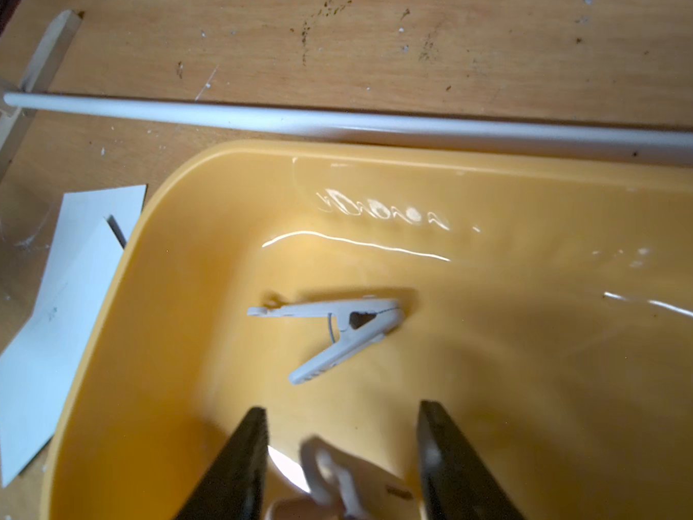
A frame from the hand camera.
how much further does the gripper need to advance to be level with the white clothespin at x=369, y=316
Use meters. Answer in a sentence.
Moving straight along its axis, the tool tip reaches the level of the white clothespin at x=369, y=316 after 0.060 m.
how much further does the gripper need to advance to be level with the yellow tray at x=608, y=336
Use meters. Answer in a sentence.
Moving straight along its axis, the tool tip reaches the level of the yellow tray after 0.032 m.
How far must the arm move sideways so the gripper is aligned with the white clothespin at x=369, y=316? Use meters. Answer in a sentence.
To be in line with the white clothespin at x=369, y=316, the fingertips should slide 0.014 m to the right.
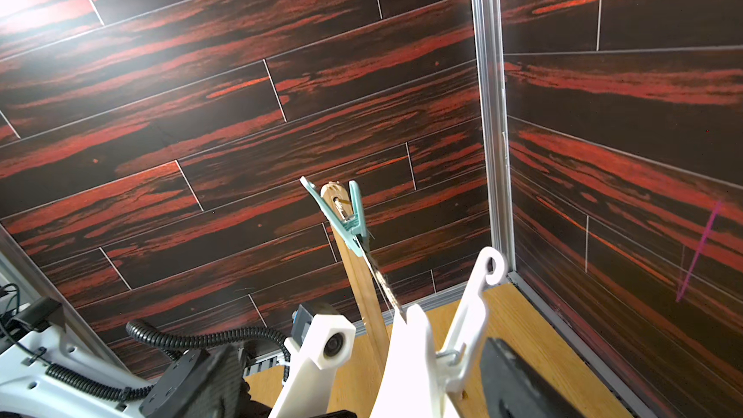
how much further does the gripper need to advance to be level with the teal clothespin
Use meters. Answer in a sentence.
Moving straight along its axis, the tool tip reaches the level of the teal clothespin after 0.143 m.
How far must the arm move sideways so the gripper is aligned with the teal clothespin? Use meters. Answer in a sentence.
To be in line with the teal clothespin, the fingertips should slide 0.005 m to the left.
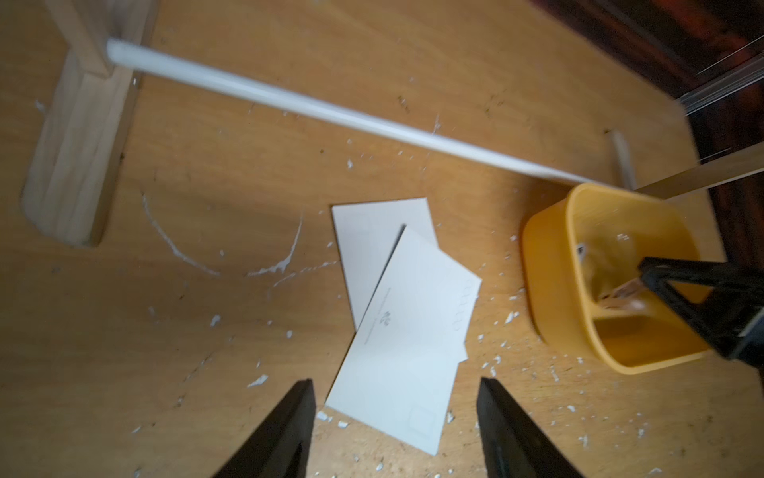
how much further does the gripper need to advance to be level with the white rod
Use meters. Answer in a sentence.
Moving straight along its axis, the tool tip reaches the level of the white rod after 0.136 m.
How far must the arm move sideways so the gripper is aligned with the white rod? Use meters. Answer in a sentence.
To be in line with the white rod, the fingertips should slide 0.160 m to the left.
